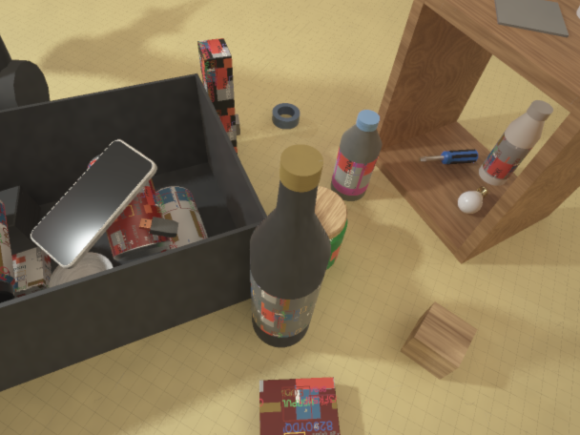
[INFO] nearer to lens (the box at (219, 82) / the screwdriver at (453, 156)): box
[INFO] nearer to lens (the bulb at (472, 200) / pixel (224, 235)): pixel (224, 235)
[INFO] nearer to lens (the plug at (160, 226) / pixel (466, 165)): plug at (160, 226)
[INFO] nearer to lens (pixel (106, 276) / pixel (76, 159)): pixel (106, 276)
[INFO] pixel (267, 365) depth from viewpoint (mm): 482
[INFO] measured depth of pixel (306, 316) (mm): 432
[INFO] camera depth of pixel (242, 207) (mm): 492
